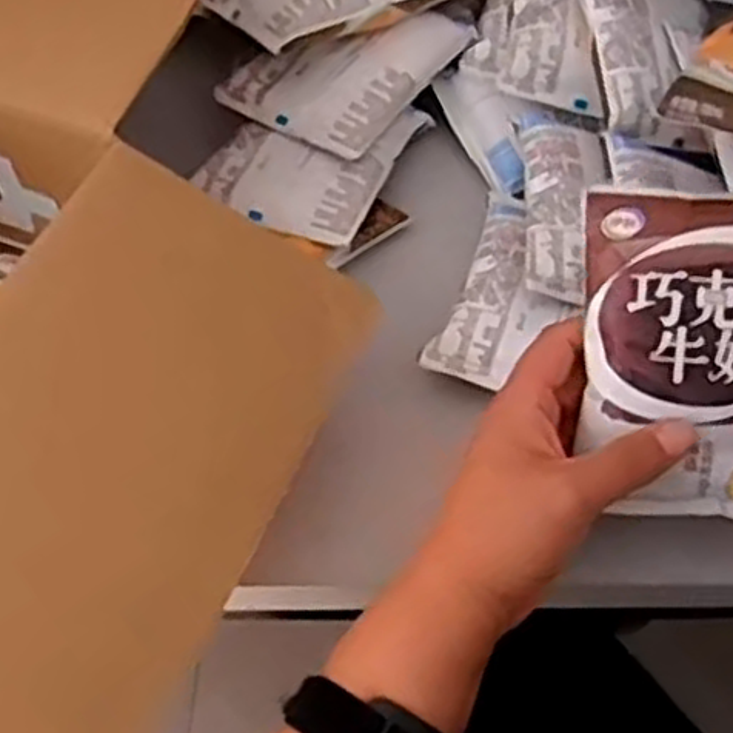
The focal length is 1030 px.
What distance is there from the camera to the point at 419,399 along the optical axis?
478 millimetres

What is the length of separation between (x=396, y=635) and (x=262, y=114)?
318mm

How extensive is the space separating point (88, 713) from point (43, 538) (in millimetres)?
63

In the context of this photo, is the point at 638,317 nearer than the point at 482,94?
Yes

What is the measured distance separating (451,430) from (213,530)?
0.139 meters

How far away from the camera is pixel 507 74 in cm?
56.3

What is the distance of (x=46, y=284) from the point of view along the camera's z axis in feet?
1.305

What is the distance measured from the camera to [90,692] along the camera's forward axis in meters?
0.350

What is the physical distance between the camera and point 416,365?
1.588 ft

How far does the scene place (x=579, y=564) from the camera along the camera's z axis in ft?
1.464

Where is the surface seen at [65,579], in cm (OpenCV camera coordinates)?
(-10.5, 7.5, 36.2)

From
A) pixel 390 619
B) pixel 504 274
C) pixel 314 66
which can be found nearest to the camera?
pixel 390 619

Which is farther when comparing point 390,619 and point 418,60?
point 418,60

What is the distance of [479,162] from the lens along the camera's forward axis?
586mm

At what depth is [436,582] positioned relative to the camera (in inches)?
14.96

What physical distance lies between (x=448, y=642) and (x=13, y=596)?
0.504 ft

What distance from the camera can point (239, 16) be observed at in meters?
0.576

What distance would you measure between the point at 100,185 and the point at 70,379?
0.289 feet

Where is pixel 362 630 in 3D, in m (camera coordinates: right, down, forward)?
(-0.001, 0.100, 0.382)

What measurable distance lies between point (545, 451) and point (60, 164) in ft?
0.846

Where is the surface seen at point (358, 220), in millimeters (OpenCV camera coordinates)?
(-4, -74, 534)

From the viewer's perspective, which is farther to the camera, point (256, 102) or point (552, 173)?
point (256, 102)

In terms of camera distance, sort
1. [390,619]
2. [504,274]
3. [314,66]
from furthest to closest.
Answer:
[314,66]
[504,274]
[390,619]
